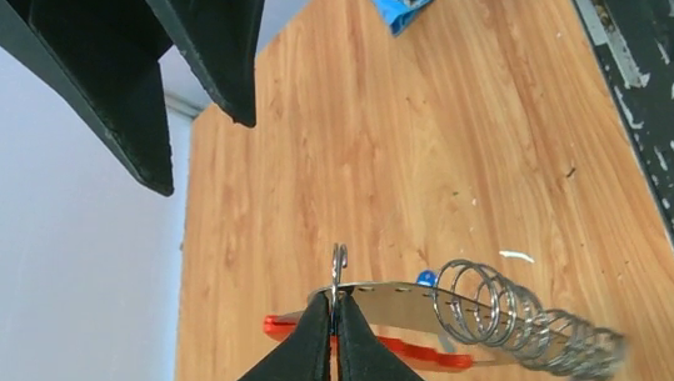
Looking through the camera, the spot at pixel [423, 173] is about 558 mm away.
The scene depth at the spot at pixel [98, 347] is 785 mm.
Looking through the camera, the spot at pixel [208, 15] is about 165 mm away.
The Euclidean distance from the spot at pixel [423, 173] to the spot at pixel [628, 133] measures 198 mm.
